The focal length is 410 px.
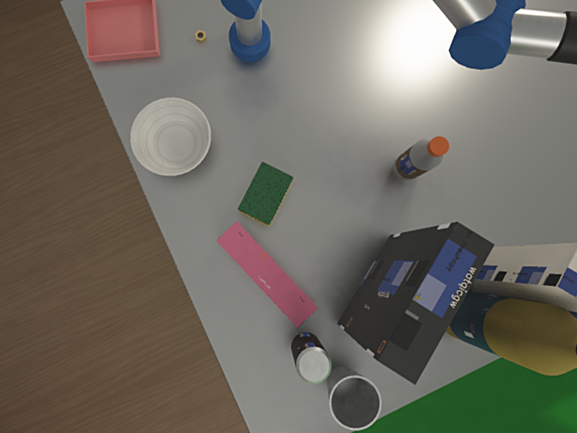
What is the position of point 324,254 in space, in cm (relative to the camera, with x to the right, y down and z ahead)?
(6.7, 7.0, 75.7)

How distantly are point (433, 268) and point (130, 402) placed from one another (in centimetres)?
141.4

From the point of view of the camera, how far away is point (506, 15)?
17.03 inches

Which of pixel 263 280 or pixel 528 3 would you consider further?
pixel 528 3

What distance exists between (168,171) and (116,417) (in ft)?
3.94

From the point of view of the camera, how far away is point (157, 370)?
4.980ft

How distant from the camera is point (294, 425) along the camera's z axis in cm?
72.2

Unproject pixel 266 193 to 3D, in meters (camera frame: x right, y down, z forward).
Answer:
(-0.040, -0.041, 0.730)

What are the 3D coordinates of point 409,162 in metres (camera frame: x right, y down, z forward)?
(0.205, -0.091, 0.699)

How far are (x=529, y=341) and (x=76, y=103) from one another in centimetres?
169.7

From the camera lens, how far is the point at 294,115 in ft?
2.56

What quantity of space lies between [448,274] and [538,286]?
4.72 inches

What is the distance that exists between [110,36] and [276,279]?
56.3cm

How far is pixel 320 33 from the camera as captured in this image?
0.80 meters

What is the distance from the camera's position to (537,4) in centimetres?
83.1

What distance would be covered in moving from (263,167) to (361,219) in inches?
8.17

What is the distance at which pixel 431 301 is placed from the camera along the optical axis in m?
0.48

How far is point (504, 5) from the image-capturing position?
0.43 metres

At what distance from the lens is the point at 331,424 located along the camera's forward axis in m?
0.73
